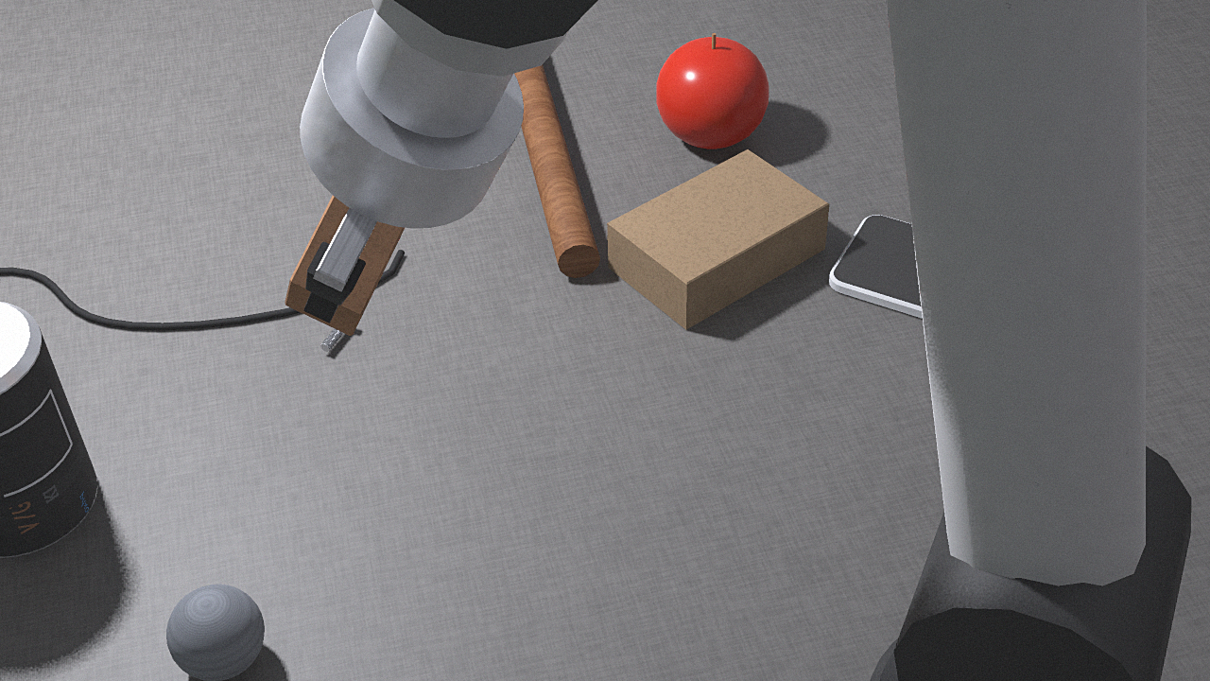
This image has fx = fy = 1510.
**Question:** Between the box located at (717, 237) and the ball located at (215, 632), which is nearer the lens?
**Answer:** The ball

**Question:** How far is the ball located at (215, 632) located from point (233, 624)? Give it in centimetres.
**Answer:** 0.8 cm

**Question:** Check whether point (928, 130) lies at a greater depth than point (233, 624).
**Answer:** No

**Question:** how far between point (928, 130) and point (768, 248)
Give it in centimetres.
**Answer:** 43.7 cm

**Question:** Using depth, how far is point (979, 263) from the box located at (717, 237)? Give it in centimetres.
**Answer:** 41.9 cm

**Question:** What is the direct line distance between point (1115, 157) and point (213, 418)? Give it in centimetres.
**Answer:** 53.3 cm

**Question:** Tell me the distance from the viewpoint to point (979, 263). Give it in centimetres.
**Answer:** 43.4 cm

